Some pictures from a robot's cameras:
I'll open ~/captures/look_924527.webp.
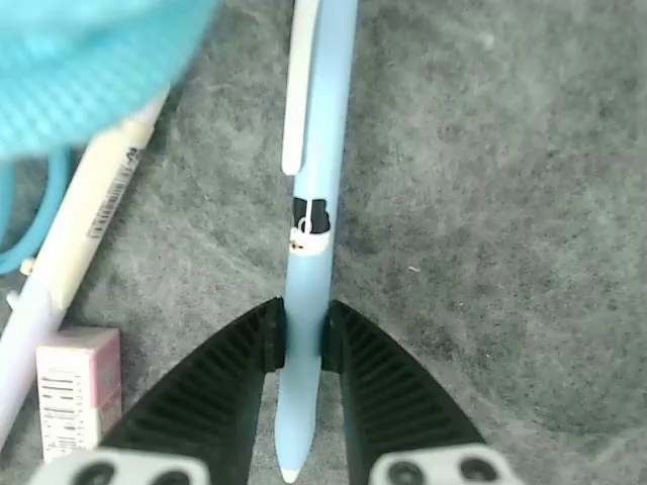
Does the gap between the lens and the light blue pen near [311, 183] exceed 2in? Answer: yes
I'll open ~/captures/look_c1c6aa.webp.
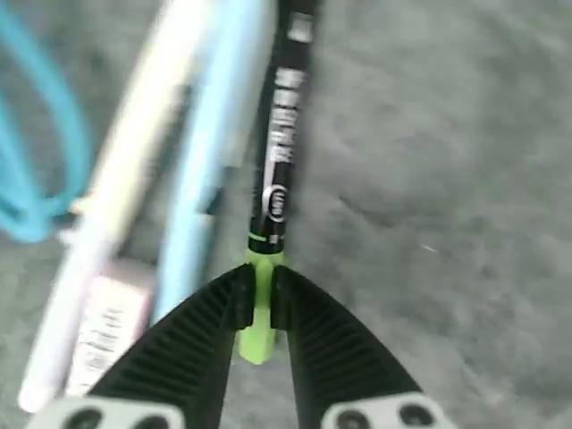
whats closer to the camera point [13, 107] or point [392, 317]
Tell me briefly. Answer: Point [13, 107] is the nearer one.
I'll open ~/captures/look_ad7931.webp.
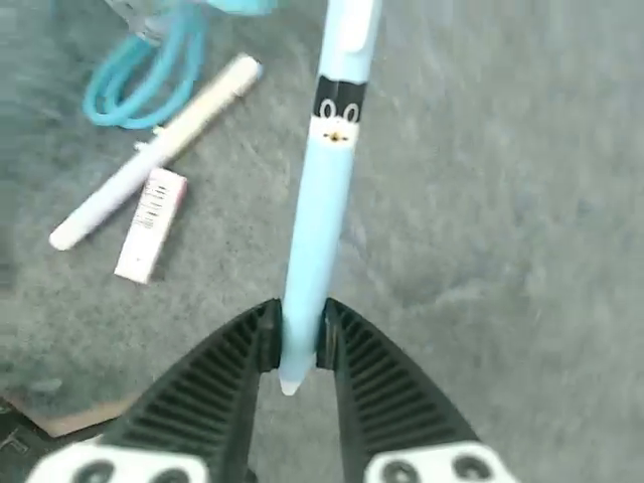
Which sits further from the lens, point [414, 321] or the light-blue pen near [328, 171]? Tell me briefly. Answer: Point [414, 321] sits farther back.
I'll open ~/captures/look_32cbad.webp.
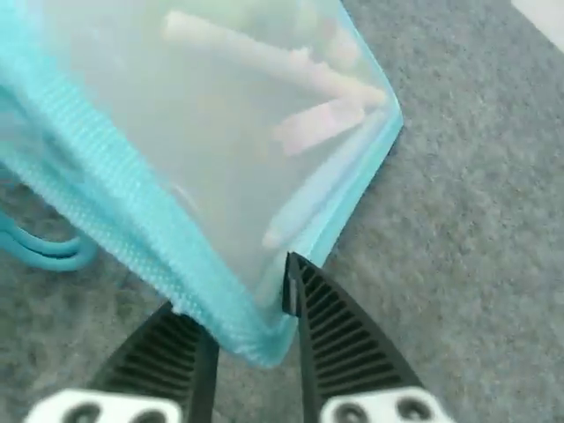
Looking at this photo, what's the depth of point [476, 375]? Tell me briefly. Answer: Roughly 8.4in.
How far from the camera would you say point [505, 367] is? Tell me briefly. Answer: Depth: 8.6in.
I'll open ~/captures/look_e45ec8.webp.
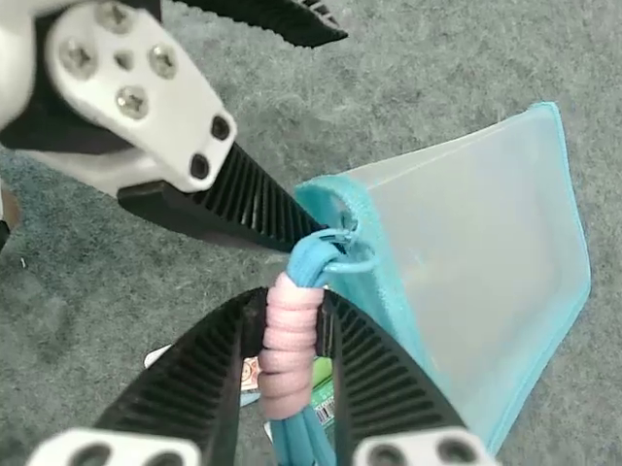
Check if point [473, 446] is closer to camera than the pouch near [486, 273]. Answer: yes
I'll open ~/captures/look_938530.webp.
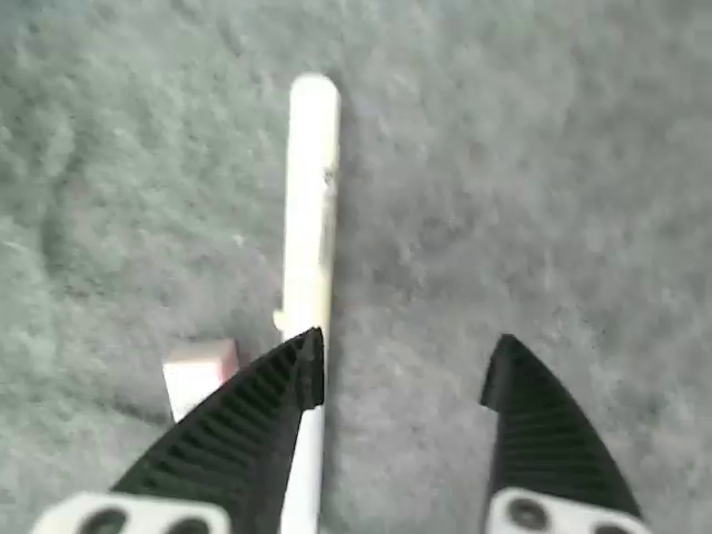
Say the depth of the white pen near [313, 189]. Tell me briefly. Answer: The white pen near [313, 189] sits about 5.0in away.
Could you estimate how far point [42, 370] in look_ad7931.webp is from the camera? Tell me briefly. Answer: Estimated at 9.2in.
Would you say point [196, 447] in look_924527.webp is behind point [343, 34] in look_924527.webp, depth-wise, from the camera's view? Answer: no
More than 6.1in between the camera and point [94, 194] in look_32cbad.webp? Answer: no
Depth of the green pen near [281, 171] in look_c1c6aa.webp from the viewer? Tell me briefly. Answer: Maybe 4.4in.
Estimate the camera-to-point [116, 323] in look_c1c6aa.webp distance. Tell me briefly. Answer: Looks like 4.6in.
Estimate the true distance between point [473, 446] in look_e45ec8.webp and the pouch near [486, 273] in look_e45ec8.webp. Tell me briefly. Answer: Estimated: 7.8in.
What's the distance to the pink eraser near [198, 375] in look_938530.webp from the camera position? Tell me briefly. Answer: The camera is 5.2in from the pink eraser near [198, 375] in look_938530.webp.
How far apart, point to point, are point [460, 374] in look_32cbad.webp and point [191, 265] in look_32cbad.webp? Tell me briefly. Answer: That's roughly 7.0in.
